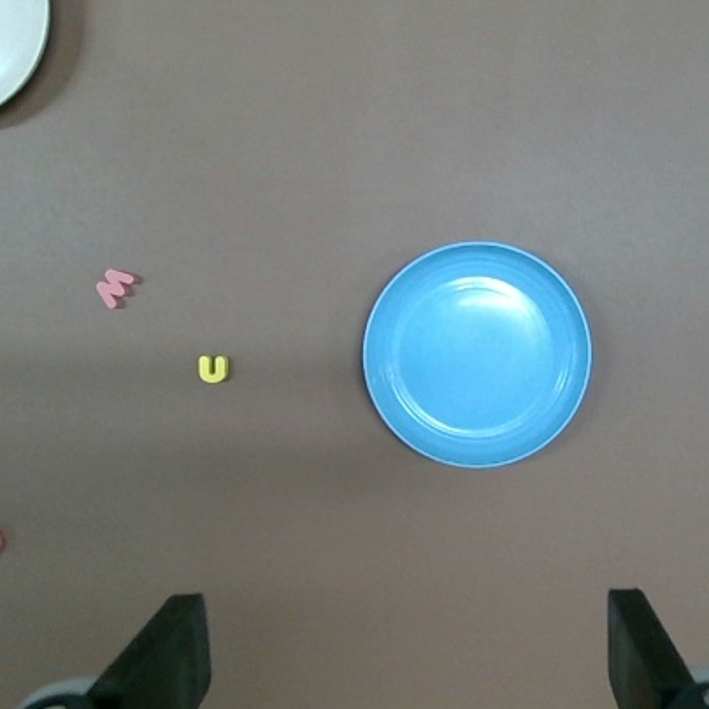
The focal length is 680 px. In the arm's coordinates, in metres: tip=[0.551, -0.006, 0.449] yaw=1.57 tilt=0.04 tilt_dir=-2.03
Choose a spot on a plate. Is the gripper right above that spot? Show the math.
Plate: pixel (476, 355)
Going straight down, the gripper lands at: (454, 371)
Error right in the picture ≈ 0.020 m
Error up in the picture ≈ 0.014 m
Picture right, in the arm's axes = (cos(yaw), sin(yaw)) = (cos(1.57), sin(1.57)) = (0.001, 1.000)
Picture up, in the arm's axes = (-sin(yaw), cos(yaw)) = (-1.000, 0.001)
Move = error right × picture right + error up × picture up = 0.020 × (0.001, 1.000) + 0.014 × (-1.000, 0.001) = (-0.014, 0.020) m
New position = tip + move = (0.551, -0.006) + (-0.014, 0.020) = (0.537, 0.014) m
Length of the move = √((-0.014)² + 0.020²) = 0.024 m
Lined up (within 0.02 m)? 0.024 ≥ 0.02, so no
